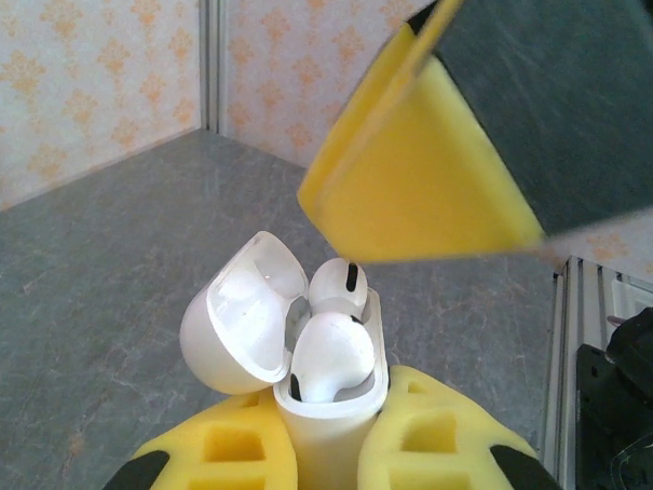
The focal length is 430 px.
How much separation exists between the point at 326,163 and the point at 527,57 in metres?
0.06

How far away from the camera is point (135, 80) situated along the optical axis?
2.277 ft

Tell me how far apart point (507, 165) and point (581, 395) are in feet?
1.67

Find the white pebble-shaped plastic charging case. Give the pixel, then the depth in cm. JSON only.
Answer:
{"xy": [328, 423], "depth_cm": 7.0}

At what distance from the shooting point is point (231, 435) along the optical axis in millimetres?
69

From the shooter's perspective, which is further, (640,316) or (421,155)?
(640,316)

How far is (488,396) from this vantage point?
453 mm

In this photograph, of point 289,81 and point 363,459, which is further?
point 289,81

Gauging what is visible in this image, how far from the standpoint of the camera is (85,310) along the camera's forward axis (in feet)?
1.50

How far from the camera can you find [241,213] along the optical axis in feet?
2.12

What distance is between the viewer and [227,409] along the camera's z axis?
0.07m

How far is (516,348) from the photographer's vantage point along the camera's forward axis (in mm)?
516

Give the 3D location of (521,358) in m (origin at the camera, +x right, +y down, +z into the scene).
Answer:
(0.232, 0.135, 0.503)

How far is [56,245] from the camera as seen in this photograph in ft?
1.74

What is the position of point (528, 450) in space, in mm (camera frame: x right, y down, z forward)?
(29, 29, 60)

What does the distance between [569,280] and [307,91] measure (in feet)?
1.78

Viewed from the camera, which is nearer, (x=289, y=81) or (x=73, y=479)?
(x=73, y=479)

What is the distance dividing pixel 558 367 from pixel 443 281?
17.3 cm
